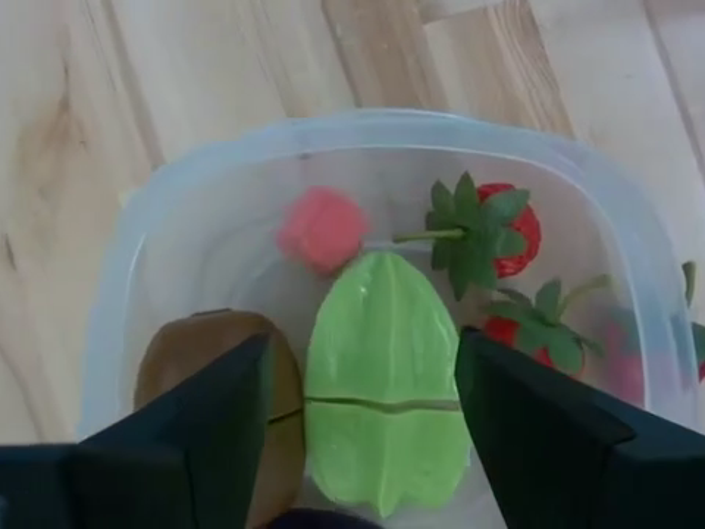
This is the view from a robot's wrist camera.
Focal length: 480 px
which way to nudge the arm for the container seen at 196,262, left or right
Left
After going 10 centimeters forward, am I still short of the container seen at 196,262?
No
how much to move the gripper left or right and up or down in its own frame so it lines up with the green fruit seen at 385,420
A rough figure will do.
0.01 meters to the right / 0.03 meters down
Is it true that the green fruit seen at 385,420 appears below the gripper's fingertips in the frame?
Yes
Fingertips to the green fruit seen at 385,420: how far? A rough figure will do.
Roughly 0.03 meters
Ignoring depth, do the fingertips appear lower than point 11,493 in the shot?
No
